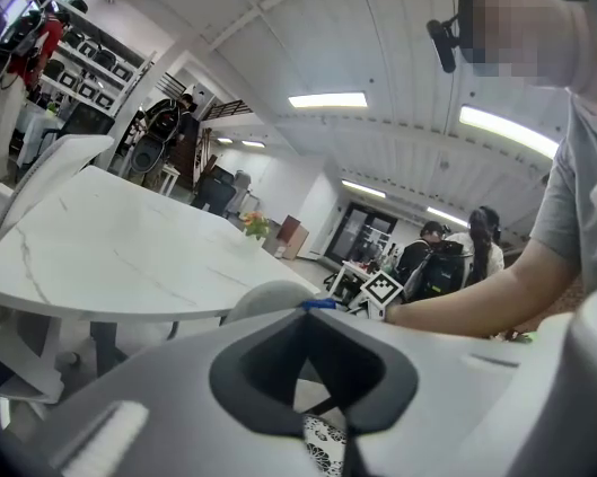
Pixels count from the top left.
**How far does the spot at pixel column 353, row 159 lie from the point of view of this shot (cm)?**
365.1 centimetres or so.

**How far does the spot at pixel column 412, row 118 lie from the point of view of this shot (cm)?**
169.2 centimetres or so.

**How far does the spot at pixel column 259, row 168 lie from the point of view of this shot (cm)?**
494.9 centimetres or so.

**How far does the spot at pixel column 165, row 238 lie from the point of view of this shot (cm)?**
35.0 centimetres or so.

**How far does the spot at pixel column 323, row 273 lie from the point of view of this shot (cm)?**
458.8 centimetres or so.

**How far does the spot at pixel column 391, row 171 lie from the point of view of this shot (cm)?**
329.0 centimetres or so.

